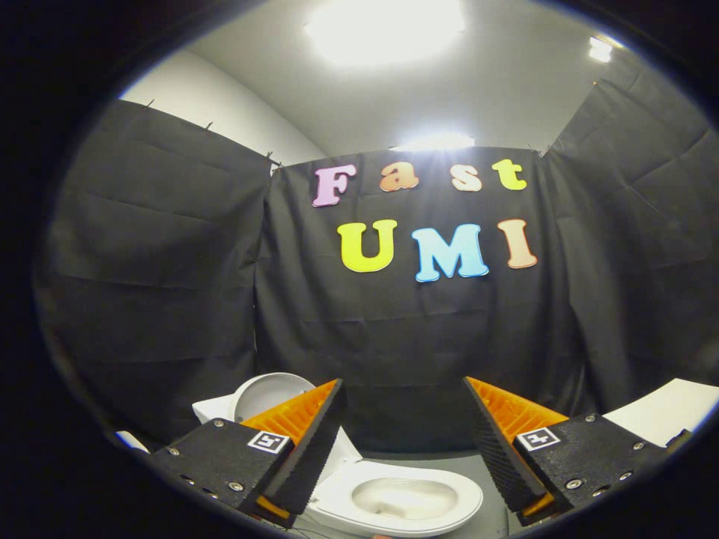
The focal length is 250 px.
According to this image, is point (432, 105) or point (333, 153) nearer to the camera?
point (432, 105)

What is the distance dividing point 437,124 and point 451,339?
2882 millimetres

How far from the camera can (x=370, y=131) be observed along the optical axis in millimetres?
2784

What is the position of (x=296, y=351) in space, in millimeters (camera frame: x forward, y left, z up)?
(1190, 346, -478)

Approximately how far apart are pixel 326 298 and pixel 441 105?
272.2 centimetres

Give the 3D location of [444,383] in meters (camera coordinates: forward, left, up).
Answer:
(0.941, -0.360, -0.590)

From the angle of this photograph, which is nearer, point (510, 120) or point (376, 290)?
point (376, 290)

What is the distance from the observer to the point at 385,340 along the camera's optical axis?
109.0 cm

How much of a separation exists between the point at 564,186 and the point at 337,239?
4.459 feet

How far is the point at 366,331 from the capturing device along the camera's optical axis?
1.130 meters

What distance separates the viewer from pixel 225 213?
131.7 centimetres

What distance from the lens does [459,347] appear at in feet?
3.199

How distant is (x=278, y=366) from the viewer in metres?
1.159

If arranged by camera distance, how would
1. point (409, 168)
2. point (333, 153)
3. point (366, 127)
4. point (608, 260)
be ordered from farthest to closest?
point (333, 153)
point (366, 127)
point (409, 168)
point (608, 260)

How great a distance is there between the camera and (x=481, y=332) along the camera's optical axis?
97.0 centimetres

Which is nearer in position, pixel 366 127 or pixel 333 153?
pixel 366 127

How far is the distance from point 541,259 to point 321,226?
123.4cm

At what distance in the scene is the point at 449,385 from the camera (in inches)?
36.69

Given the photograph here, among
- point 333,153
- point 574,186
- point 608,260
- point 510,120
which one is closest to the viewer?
point 608,260

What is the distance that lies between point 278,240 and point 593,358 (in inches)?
67.68

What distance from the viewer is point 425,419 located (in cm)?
91.5

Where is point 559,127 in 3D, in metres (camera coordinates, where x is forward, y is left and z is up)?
(1.748, -2.288, 2.117)

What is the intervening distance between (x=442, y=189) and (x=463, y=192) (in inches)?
4.99
